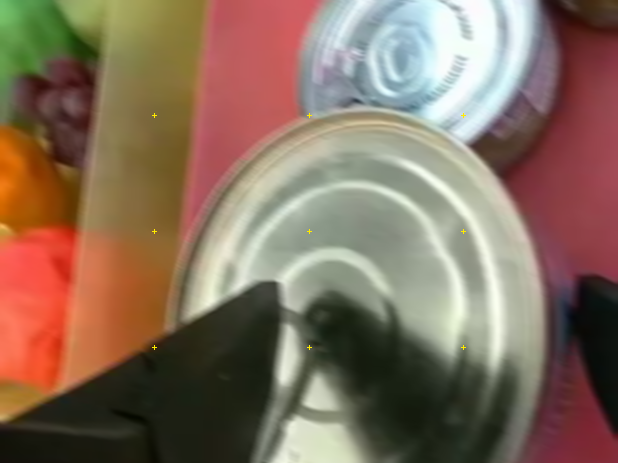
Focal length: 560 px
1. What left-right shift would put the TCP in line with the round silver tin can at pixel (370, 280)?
left by 0.011 meters
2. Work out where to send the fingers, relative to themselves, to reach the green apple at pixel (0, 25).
left by 0.200 meters, up by 0.044 meters, forward by 0.196 meters
